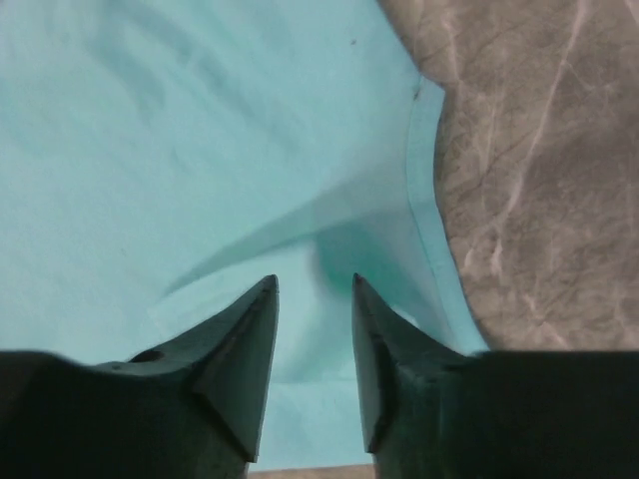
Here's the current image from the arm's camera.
**Estimate the extra distance from the camera to pixel <42, 288> compared with the shirt near <200, 120>.
A: 8.9 centimeters B: 3.1 centimeters C: 5.2 centimeters D: 1.8 centimeters**
C

**Estimate the extra distance from the camera to pixel <93, 140> compared with pixel <418, 119>.
A: 11.4 centimeters B: 4.5 centimeters C: 7.1 centimeters D: 18.3 centimeters**
B

**how far away is pixel <195, 40> from the camera in this shot
A: 24.0 centimeters B: 6.1 centimeters C: 12.1 centimeters**
A

**Depth to pixel <341, 204>, please.
A: 24.2 centimeters B: 46.5 centimeters**
A

**distance camera pixel <121, 171>
A: 53.5 centimeters B: 26.8 centimeters**
B

**How far back from the lens is pixel <412, 274>?
A: 6.8 centimeters B: 3.6 centimeters C: 12.8 centimeters D: 24.1 centimeters**
D

